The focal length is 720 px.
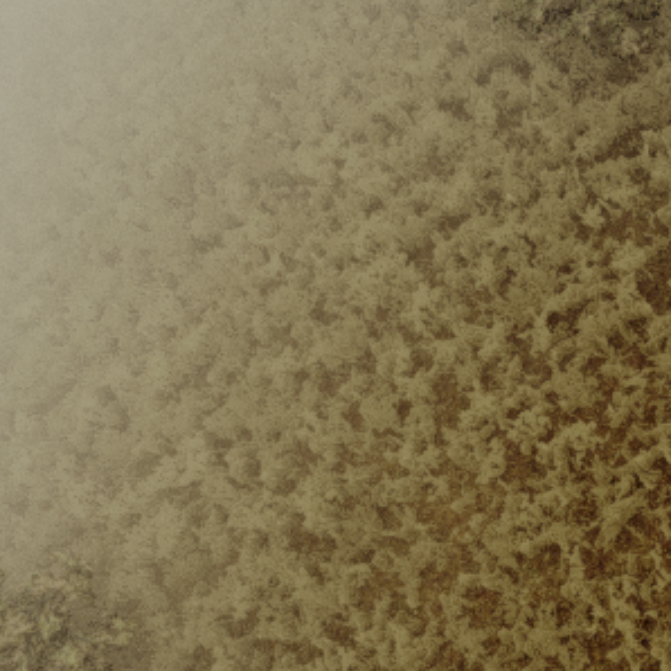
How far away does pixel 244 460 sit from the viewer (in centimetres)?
1052

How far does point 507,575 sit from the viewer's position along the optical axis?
7.84 meters

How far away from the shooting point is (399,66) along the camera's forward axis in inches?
450

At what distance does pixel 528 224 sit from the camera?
9.03 metres

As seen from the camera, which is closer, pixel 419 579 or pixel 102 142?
pixel 419 579

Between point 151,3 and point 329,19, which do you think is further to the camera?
point 151,3

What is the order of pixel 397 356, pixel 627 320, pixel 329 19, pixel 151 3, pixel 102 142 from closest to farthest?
pixel 627 320, pixel 397 356, pixel 329 19, pixel 102 142, pixel 151 3

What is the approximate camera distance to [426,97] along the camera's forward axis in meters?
11.4

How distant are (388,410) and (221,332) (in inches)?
147

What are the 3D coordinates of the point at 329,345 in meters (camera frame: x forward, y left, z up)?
(10.32, 0.00, -0.15)

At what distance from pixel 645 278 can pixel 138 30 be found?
44.1ft

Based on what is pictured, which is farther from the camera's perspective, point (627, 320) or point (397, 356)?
point (397, 356)

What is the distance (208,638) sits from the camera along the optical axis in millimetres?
9515

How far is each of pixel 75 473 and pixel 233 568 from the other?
3.60 metres

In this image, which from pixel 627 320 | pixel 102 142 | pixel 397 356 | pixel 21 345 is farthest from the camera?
pixel 102 142

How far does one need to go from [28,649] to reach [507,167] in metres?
8.12

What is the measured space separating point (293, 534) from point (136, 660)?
2706mm

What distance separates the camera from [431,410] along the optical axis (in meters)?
9.13

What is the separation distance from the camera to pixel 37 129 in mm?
17133

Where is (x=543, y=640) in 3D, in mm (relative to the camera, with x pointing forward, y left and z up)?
(6940, -2113, -3100)

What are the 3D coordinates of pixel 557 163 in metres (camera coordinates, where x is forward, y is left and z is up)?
(9.76, -3.13, 2.42)

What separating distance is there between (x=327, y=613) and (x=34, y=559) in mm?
5262

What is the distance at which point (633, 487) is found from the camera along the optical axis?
6846 millimetres
